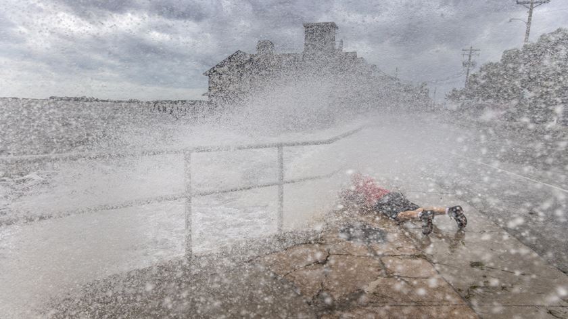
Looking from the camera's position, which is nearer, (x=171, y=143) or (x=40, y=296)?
(x=40, y=296)

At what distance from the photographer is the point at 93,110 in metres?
65.6

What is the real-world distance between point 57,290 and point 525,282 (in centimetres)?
368

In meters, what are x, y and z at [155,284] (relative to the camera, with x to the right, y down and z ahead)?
(-0.98, 0.96, 2.16)

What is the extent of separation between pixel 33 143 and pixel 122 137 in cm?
1657

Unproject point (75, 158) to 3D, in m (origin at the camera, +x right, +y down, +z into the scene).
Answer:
(-1.57, -0.01, 2.13)

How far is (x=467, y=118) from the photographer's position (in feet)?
104

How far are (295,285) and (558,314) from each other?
5.82 feet

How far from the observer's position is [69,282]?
7.49 ft

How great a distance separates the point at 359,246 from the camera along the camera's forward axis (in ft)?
9.13

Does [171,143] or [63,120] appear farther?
[63,120]

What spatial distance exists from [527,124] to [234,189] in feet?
85.2

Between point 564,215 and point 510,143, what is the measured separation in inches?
541

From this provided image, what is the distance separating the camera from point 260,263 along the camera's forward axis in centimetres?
247

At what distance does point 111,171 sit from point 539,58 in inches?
1501

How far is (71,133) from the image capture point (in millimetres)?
45500

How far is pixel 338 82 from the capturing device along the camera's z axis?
3547cm

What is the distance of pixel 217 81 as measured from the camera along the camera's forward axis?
30453mm

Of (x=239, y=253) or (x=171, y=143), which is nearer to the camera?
(x=239, y=253)

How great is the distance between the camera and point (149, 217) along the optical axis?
7.59m

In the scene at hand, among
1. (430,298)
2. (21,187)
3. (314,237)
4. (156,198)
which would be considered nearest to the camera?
(430,298)

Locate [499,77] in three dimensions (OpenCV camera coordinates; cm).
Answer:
(2546, -967, 3347)

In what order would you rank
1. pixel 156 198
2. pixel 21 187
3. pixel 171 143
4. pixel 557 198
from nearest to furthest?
pixel 156 198 < pixel 557 198 < pixel 21 187 < pixel 171 143
